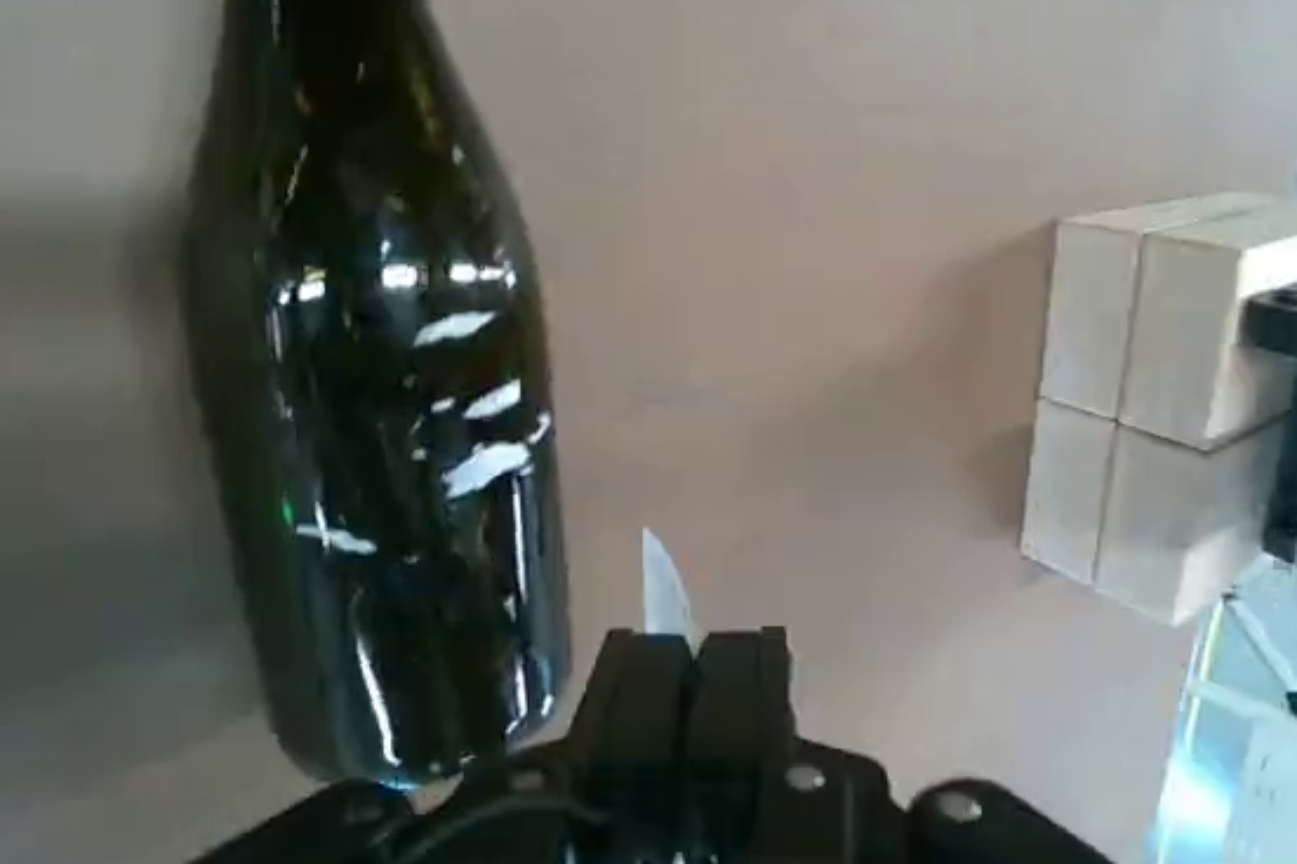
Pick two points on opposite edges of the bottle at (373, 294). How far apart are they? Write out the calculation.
Actual size ≈ 7.9 cm
Edge pixels: (185, 319), (535, 274)
Apparent size = √((535 - 185)² + (319 - 274)²) = 353 px
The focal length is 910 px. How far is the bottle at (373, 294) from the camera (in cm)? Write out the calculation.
Distance from the camera = focal length · actual size / apparent size = 910 · 7.9 / 353 = 20.4 cm
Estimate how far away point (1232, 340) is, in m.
0.415
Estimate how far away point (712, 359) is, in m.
0.358
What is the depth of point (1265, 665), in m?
2.362
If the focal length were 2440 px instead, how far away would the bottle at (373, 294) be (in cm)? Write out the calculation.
Distance from the camera = focal length · actual size / apparent size = 2440 · 7.9 / 353 = 54.6 cm
